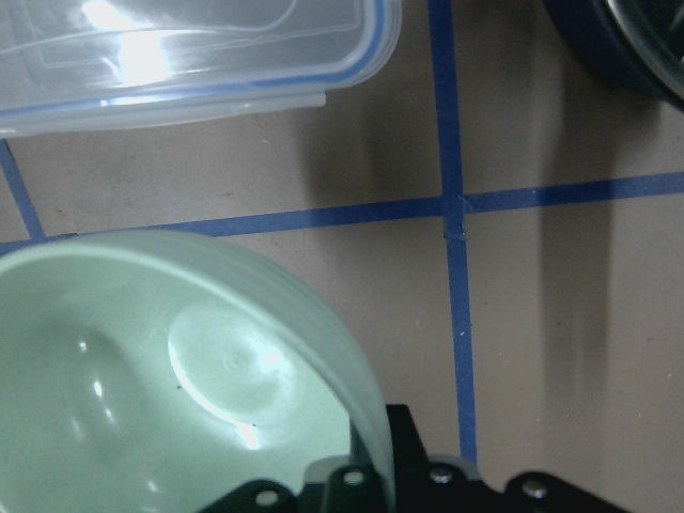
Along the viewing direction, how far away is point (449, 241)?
Point (449, 241) sits about 253 millimeters away.
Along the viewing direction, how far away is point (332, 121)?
Point (332, 121) sits about 238 millimeters away.
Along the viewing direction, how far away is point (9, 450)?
Point (9, 450) sits about 155 millimeters away.
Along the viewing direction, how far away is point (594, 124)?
Point (594, 124) sits about 222 millimeters away.
